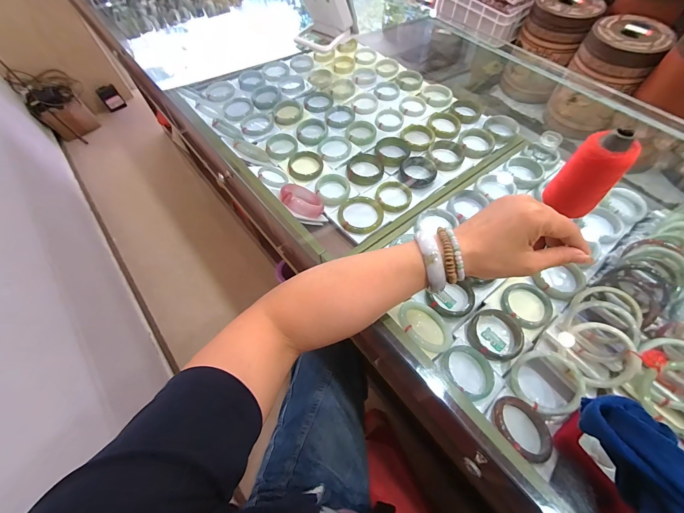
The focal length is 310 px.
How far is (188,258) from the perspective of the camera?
1.537 metres

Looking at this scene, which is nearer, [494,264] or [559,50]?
[494,264]

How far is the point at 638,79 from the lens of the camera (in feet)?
3.932

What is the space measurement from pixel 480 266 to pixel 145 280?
147.6 centimetres

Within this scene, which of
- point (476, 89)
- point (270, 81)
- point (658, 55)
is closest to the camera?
point (270, 81)

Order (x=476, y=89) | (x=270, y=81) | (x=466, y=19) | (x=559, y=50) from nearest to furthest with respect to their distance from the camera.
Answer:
1. (x=270, y=81)
2. (x=559, y=50)
3. (x=466, y=19)
4. (x=476, y=89)

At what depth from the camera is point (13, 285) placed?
2.257ft

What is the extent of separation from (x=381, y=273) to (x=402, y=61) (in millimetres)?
2256

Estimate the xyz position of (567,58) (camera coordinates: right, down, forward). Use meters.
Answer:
(1.020, -0.895, 1.397)

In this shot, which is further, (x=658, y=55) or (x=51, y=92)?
(x=51, y=92)

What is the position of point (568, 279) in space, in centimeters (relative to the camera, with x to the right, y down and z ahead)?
(35.1, 3.6, 47.7)

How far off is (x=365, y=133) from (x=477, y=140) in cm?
22.7

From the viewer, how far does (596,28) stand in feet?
4.074

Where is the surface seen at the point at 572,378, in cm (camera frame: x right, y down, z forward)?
(27.0, 14.4, 36.2)

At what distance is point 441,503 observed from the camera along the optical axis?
31.85 inches

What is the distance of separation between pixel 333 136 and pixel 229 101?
272 millimetres

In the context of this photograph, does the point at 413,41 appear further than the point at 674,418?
Yes

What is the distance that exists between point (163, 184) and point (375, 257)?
5.787 feet

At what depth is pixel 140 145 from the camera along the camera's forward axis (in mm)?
1799

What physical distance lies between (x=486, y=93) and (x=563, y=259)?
6.343 feet

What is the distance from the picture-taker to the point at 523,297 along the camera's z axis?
0.453 meters

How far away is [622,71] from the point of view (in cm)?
119.4

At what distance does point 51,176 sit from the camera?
1.309m
